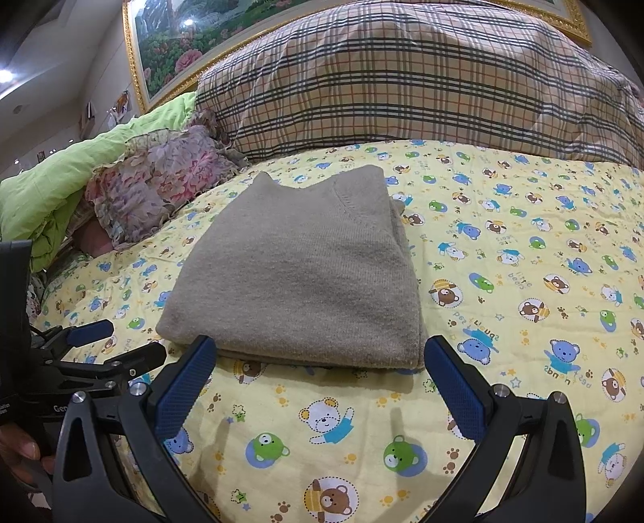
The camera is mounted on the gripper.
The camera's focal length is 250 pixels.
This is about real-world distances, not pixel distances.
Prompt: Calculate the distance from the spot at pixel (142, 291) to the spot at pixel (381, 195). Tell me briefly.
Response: Best guess: 0.356 m.

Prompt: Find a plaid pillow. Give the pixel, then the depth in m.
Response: (423, 85), 0.372 m

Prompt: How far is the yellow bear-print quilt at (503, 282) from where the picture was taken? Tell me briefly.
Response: Looks like 0.197 m.

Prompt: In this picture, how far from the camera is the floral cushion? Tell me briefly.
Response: Approximately 0.502 m.

